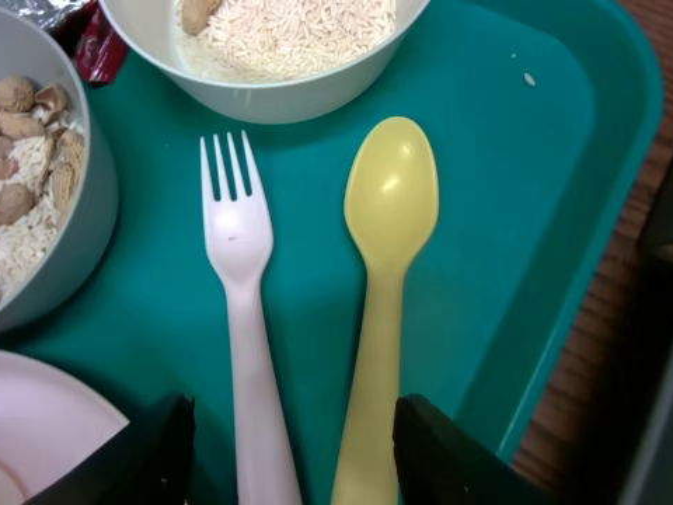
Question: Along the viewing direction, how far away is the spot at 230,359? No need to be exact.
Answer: roughly 16 cm

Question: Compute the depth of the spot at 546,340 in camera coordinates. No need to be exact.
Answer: roughly 15 cm

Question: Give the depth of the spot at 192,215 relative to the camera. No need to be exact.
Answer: roughly 17 cm

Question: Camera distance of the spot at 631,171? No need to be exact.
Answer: roughly 16 cm

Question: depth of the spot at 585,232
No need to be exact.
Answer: roughly 16 cm

